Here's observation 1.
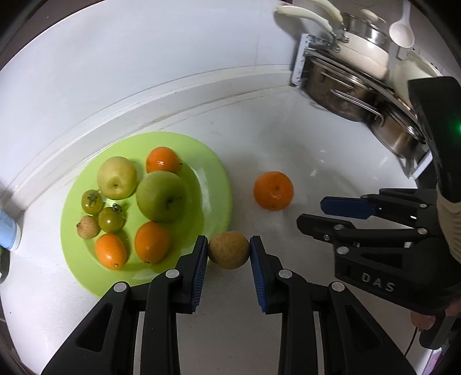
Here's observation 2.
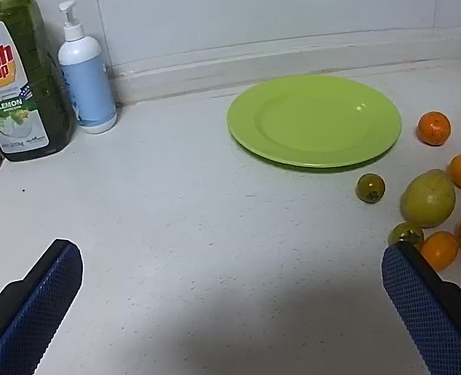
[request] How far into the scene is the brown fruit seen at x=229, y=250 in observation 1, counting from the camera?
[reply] The brown fruit seen at x=229, y=250 in observation 1 sits 10.7 centimeters from the camera.
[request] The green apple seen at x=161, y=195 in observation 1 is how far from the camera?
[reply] Seen from the camera, the green apple seen at x=161, y=195 in observation 1 lies at a depth of 14.5 centimeters.
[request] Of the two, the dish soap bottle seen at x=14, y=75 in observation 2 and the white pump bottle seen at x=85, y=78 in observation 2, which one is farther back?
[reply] Between the dish soap bottle seen at x=14, y=75 in observation 2 and the white pump bottle seen at x=85, y=78 in observation 2, the object deeper in the scene is the white pump bottle.
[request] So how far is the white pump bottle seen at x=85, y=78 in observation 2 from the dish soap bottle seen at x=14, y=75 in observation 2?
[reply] The distance separating the white pump bottle seen at x=85, y=78 in observation 2 and the dish soap bottle seen at x=14, y=75 in observation 2 is roughly 9.6 centimeters.
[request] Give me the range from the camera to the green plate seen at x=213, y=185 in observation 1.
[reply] The distance between the lens and the green plate seen at x=213, y=185 in observation 1 is 18.8 centimeters.
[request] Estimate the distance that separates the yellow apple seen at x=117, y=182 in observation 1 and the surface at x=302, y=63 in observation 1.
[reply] The straight-line distance between the yellow apple seen at x=117, y=182 in observation 1 and the surface at x=302, y=63 in observation 1 is 47.3 centimeters.
